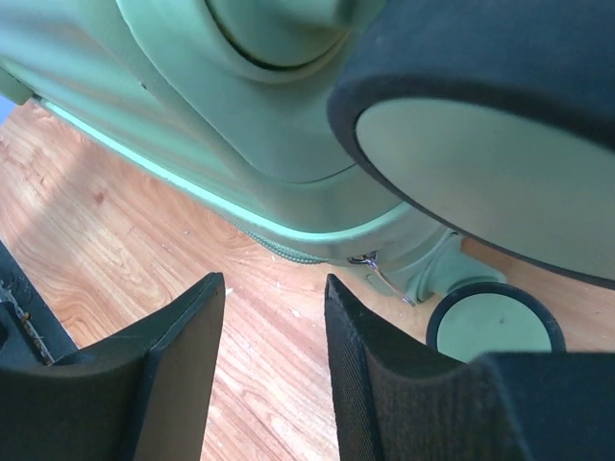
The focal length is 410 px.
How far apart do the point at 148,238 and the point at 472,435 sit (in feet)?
1.223

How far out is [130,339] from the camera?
0.084 metres

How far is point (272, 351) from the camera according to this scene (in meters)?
0.277

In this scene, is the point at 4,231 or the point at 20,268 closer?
the point at 20,268

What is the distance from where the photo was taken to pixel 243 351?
11.24 inches

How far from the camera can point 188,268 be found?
1.105 feet

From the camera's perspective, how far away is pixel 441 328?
204 mm

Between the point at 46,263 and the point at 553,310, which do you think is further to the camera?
the point at 46,263

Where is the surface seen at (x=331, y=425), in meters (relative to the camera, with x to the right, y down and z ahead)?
(0.014, 0.114, 0.242)

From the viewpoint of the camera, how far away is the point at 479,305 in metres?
0.202

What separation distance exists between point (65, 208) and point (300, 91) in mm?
440

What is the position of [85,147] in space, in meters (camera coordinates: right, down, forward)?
(-0.268, -0.100, 0.482)

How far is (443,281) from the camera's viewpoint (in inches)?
8.89

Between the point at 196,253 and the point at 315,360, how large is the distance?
14.0 cm

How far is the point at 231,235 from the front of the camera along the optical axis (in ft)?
1.087

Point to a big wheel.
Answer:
(518,182)

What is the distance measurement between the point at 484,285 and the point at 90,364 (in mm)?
186

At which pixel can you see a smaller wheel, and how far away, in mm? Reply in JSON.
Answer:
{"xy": [484, 327], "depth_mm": 197}

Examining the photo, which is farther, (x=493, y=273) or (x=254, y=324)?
(x=254, y=324)
